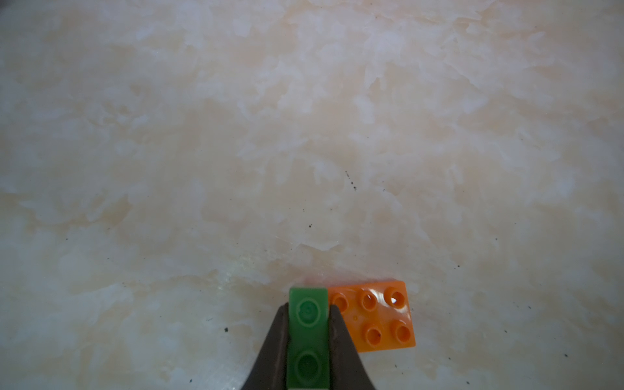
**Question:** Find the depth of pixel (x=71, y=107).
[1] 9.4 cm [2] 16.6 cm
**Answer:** [2] 16.6 cm

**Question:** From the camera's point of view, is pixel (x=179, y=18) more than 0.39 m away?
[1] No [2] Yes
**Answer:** [1] No

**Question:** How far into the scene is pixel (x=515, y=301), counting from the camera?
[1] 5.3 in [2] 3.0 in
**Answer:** [1] 5.3 in

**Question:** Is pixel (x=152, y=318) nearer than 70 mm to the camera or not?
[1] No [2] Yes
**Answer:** [1] No

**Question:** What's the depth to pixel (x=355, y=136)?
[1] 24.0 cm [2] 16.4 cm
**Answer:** [2] 16.4 cm

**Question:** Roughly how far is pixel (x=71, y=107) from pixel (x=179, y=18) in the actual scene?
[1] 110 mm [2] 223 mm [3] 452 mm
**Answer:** [1] 110 mm

